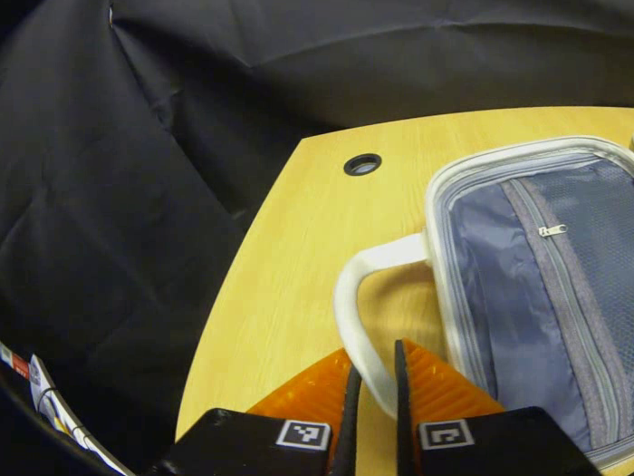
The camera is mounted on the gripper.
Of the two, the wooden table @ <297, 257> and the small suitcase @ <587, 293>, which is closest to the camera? Closer: the small suitcase
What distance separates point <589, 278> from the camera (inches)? About 4.7in from the camera.
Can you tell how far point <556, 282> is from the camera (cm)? Point <556, 282> sits about 13.1cm away.
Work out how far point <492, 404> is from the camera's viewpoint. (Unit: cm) The camera is 7.0cm from point <492, 404>.
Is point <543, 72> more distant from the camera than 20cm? Yes
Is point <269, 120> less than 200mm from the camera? No
